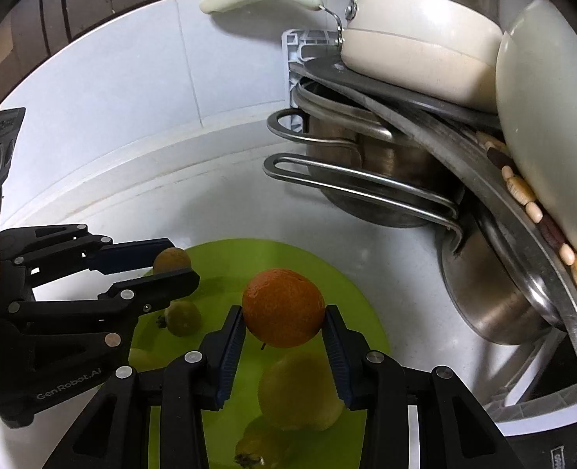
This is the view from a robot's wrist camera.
Operator: Determine the distance from the larger pale yellow fruit at pixel <300, 389> to the spot at <398, 292>. In centimeters, please. Number only.
Robot: 12.3
Operator: Between the spot at <465, 115> and the spot at <383, 140>, how far is it in centimeters? Number only.
Robot: 6.4
Operator: how far away is the spot at <398, 292> from the camera in this shot
In centimeters, please. Number only.
Robot: 18.4
Operator: I'm wondering how far the spot at <288, 390> is from the spot at <80, 264>. In centimeters, please. Number only.
Robot: 14.2
Operator: Of the larger pale yellow fruit at pixel <300, 389> and the spot at <424, 113>, which is a longer way from the camera?
Robot: spot at <424, 113>
Operator: the camera and the spot at <383, 140> more than 7.4 cm apart? Return a boolean.
Robot: true
